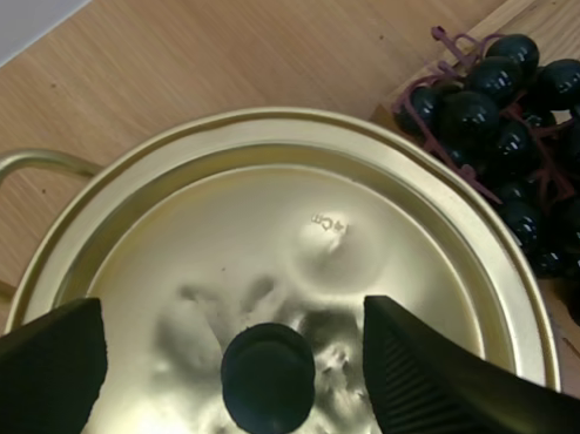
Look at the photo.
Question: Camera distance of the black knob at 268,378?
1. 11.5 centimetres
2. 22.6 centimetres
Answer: 1

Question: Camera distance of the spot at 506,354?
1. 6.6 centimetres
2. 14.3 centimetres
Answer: 2

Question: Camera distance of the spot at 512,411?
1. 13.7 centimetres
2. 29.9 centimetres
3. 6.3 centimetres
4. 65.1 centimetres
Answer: 3

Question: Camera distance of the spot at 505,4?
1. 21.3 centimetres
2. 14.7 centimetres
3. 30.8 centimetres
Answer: 1

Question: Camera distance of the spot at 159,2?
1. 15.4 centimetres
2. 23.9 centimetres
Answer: 2

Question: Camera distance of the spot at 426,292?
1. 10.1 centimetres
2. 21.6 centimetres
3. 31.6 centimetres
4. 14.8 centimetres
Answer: 4

